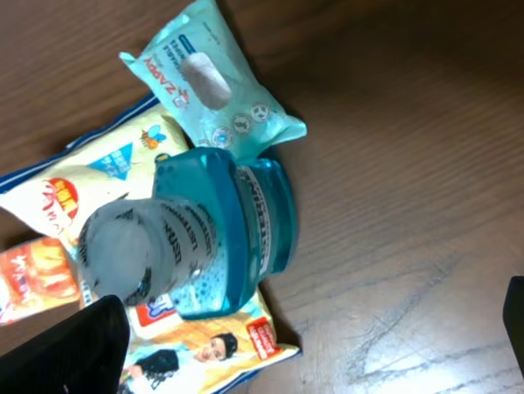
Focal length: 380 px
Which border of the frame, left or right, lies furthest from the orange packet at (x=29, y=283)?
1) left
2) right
2) right
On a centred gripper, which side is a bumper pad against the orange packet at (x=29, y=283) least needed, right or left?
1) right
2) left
1) right
